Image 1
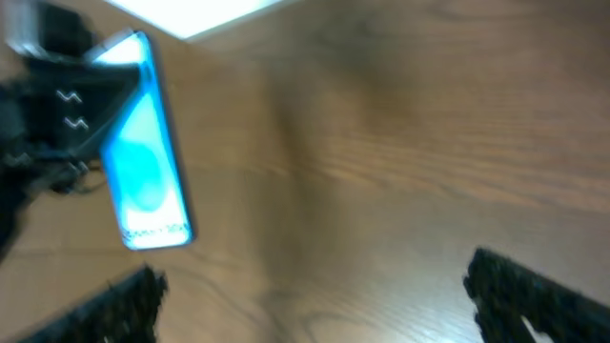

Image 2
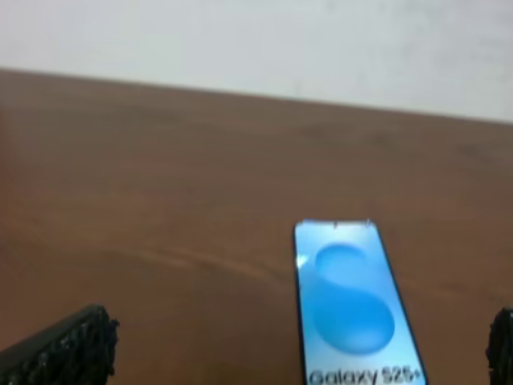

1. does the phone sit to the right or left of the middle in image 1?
left
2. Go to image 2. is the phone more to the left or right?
right
